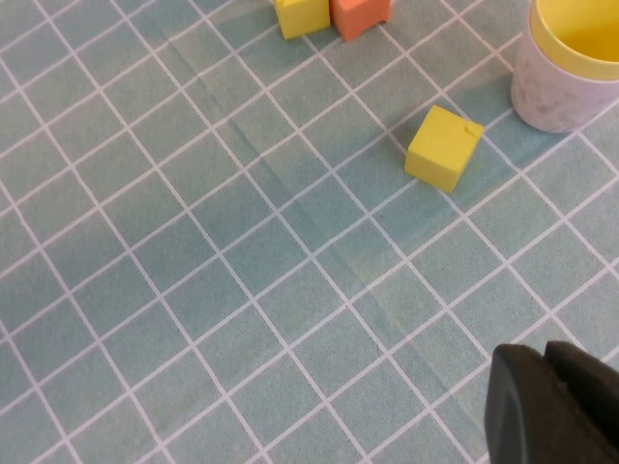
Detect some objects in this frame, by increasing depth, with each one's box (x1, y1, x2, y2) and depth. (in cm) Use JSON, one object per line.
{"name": "pink and yellow cup", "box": [512, 0, 619, 132], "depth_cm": 31.0}
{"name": "yellow cube", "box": [404, 105, 484, 193], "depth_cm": 35.9}

